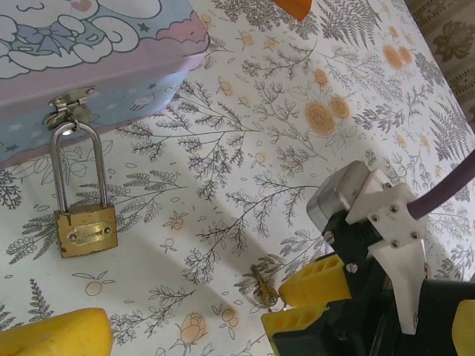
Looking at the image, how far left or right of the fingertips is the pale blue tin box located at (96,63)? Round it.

Left 9 cm

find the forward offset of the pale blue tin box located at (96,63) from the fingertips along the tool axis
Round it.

10 cm

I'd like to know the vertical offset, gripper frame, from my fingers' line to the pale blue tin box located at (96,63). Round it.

Up 6 cm

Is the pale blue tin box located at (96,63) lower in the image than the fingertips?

No

